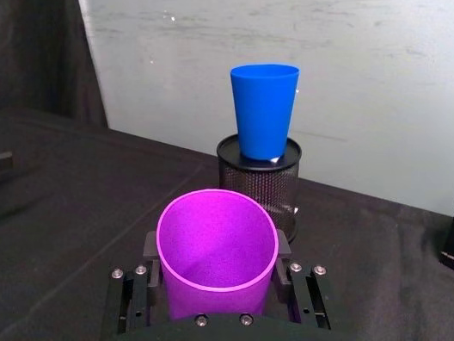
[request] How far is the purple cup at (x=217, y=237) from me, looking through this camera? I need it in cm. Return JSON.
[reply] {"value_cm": 17.2}
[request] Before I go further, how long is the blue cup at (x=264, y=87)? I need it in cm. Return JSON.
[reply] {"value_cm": 9.6}
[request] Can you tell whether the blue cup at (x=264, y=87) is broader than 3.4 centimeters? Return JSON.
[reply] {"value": true}
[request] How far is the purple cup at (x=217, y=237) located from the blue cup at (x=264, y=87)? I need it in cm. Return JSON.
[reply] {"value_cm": 15.7}
